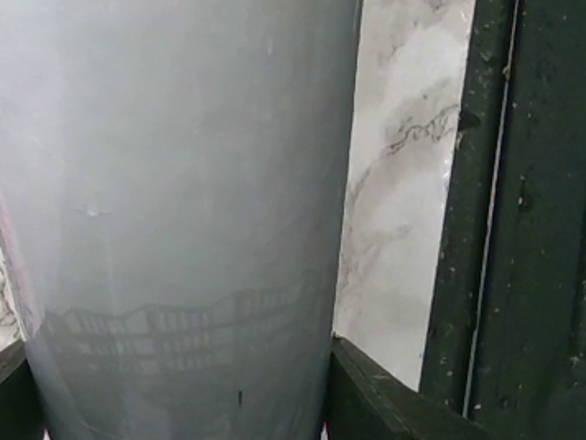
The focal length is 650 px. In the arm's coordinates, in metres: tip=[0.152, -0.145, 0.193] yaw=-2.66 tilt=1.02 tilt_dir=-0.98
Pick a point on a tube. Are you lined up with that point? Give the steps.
Tube: at (162, 167)
Spot straight below the gripper: (187, 354)
Error right in the picture ≈ 0.012 m, ignoring height (the point only appears left of the landing spot because of the viewpoint)
Error up in the picture ≈ 0.024 m
Picture right, in the arm's axes = (cos(yaw), sin(yaw)) = (cos(-2.66), sin(-2.66)) = (-0.886, -0.463)
Picture up, in the arm's axes = (-sin(yaw), cos(yaw)) = (0.463, -0.886)
Move = error right * picture right + error up * picture up = 0.012 * (-0.886, -0.463) + 0.024 * (0.463, -0.886) = (0.000, -0.027) m
Goal = tip + move = (0.152, -0.145) + (0.000, -0.027) = (0.152, -0.172) m
Distance to move = sqrt(0.000^2 + (-0.027)^2) = 0.027 m
Lined up (within 0.02 m)? 0.027 >= 0.02, so no
